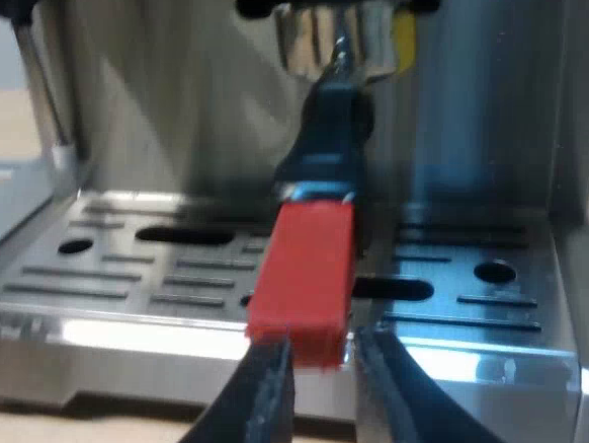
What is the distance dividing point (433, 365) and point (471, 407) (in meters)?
0.022

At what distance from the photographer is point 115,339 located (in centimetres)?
27.8

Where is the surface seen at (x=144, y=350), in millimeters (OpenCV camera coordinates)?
(-66, 57, 273)

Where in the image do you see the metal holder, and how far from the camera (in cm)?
(338, 37), 24.6 cm

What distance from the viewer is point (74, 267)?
324 millimetres

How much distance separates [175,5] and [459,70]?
151 mm

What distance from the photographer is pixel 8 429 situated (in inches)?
12.03

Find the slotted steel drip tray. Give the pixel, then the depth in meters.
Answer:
(131, 260), 0.327 meters

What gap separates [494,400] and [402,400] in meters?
0.175

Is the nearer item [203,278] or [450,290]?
[450,290]

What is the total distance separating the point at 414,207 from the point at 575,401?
0.478 ft

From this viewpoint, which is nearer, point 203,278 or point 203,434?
point 203,434

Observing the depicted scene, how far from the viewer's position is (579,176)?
32.2cm

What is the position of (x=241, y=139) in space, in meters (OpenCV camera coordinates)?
(-0.030, -0.047, 0.356)

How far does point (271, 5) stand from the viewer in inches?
9.78

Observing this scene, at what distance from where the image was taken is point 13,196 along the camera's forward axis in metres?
0.417

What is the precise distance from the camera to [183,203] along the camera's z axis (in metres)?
0.377

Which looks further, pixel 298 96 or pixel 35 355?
pixel 298 96

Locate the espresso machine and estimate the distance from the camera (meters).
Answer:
[161, 107], 0.358 meters

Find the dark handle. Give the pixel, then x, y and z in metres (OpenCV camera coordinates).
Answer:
[325, 148], at (0.009, -0.021, 0.179)

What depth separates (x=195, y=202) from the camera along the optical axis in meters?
0.377
